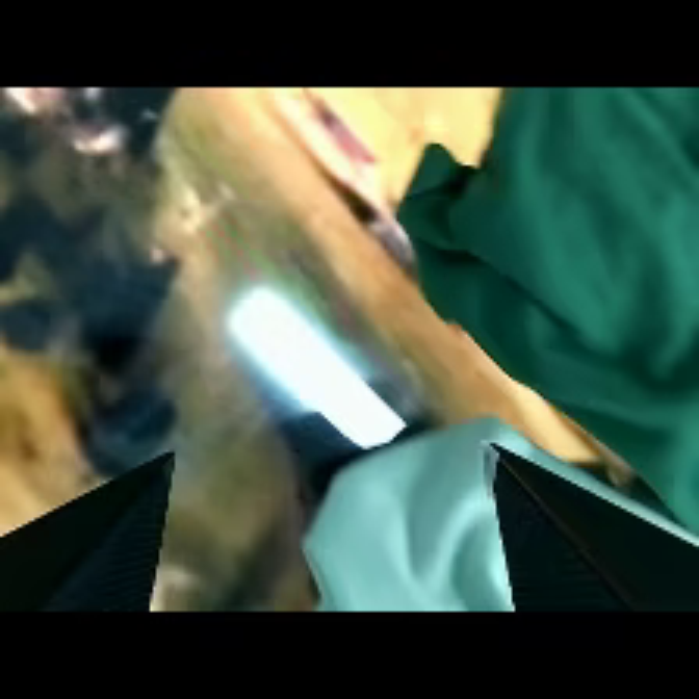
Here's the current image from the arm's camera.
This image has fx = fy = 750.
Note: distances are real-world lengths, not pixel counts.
* **Euclidean point column 469, row 113–point column 400, row 282:** 8 cm.
* **closer to camera (point column 400, row 282 vs point column 138, row 260):** Point column 138, row 260.
* **measured distance point column 332, row 138 to point column 447, row 304:** 8 cm.
* **lens-to-point column 201, row 372 distance:** 27 cm.
* **point column 469, row 113 observed depth:** 31 cm.
* **viewer distance to point column 332, row 138:** 28 cm.
* **spatial distance point column 138, row 260 to point column 201, row 372:** 4 cm.
